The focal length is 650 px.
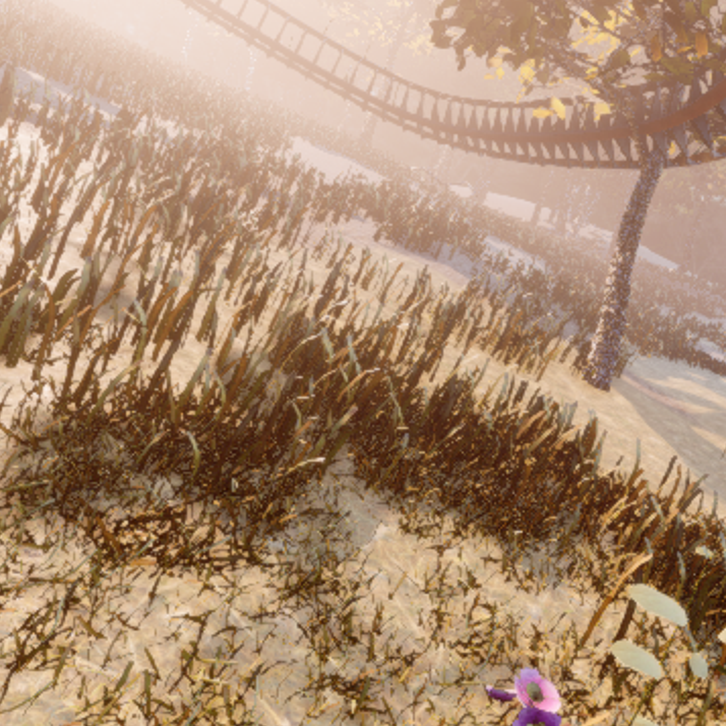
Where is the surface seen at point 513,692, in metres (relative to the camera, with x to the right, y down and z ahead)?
(1.29, 2.69, 5.54)

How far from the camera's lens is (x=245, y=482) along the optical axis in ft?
22.5

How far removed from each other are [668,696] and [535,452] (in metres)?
4.46

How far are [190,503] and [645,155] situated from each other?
14.5 metres

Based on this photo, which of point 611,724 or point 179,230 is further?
point 179,230

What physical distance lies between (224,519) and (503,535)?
3674 millimetres

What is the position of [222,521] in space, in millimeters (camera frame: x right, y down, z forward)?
(-1276, 1478, 6709)

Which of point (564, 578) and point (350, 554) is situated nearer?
point (350, 554)

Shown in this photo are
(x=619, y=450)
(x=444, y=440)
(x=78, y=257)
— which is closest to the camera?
(x=444, y=440)

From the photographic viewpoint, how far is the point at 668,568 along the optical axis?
8.50 meters

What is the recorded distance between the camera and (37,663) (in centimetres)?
476

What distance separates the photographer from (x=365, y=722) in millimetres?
5466

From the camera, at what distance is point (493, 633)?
6640mm

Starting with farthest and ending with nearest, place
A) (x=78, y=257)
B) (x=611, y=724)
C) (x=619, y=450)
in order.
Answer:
(x=619, y=450) > (x=78, y=257) > (x=611, y=724)

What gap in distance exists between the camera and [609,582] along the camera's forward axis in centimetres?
826

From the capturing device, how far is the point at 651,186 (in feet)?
52.4

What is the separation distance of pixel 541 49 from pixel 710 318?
148ft

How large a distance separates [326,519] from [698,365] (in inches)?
999

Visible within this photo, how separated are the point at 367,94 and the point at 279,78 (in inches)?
1717

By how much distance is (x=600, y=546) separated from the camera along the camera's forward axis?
925cm

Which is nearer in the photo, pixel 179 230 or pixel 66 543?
pixel 66 543

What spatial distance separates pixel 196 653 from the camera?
5201 mm

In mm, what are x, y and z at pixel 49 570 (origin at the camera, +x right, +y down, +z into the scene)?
(-2251, 1492, 5406)
